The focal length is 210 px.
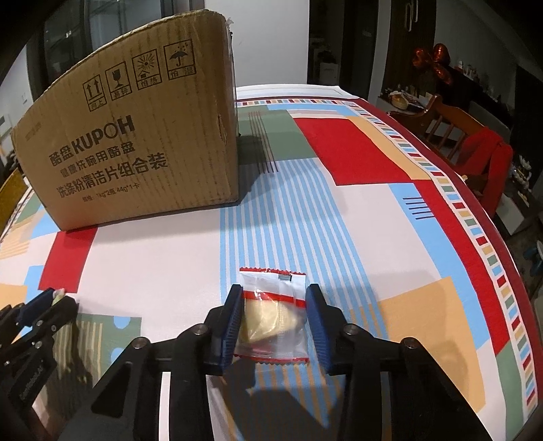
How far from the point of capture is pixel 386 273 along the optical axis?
5.28 inches

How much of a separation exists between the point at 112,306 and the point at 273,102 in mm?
427

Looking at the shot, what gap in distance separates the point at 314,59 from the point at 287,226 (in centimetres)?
355.2

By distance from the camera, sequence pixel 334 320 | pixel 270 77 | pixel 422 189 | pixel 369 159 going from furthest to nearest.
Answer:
pixel 270 77, pixel 369 159, pixel 422 189, pixel 334 320

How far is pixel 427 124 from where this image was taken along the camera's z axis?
0.516m

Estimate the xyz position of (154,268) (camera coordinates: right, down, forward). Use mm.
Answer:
(-91, 26, 139)

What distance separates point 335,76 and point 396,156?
3390mm

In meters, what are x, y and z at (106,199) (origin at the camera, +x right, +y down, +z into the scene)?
(-0.150, -0.030, 0.141)

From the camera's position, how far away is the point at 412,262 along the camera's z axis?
13.8cm

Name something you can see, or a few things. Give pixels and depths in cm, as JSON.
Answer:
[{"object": "box", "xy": [136, 146], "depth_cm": 11.3}]

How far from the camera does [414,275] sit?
0.431 feet

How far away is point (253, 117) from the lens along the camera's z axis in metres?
0.310

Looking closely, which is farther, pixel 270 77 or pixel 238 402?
pixel 270 77

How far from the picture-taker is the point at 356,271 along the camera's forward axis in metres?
0.136

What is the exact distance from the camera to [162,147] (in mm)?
119

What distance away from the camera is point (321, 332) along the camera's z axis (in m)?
0.082

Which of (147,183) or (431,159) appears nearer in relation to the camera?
(147,183)

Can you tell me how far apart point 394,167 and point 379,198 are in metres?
0.075
